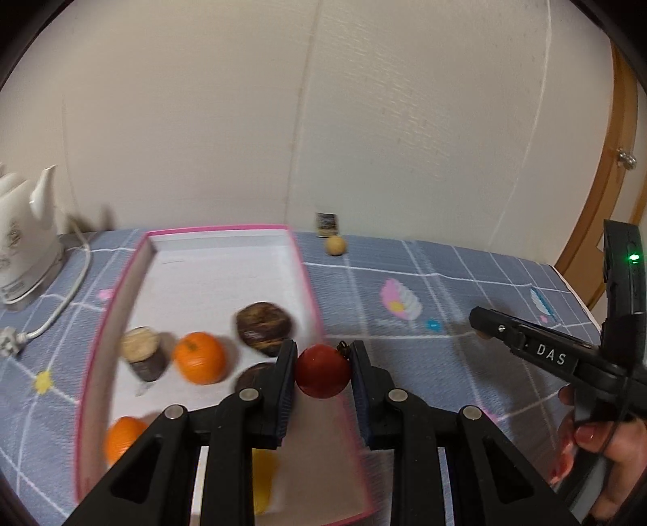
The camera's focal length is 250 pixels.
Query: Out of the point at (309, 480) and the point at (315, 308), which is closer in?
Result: The point at (309, 480).
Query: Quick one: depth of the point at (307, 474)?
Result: Around 5.0 in.
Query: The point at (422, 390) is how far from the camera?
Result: Around 7.4 in.
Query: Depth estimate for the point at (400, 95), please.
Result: Around 9.6 in.
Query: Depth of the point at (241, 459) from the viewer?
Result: Around 2.0 in.
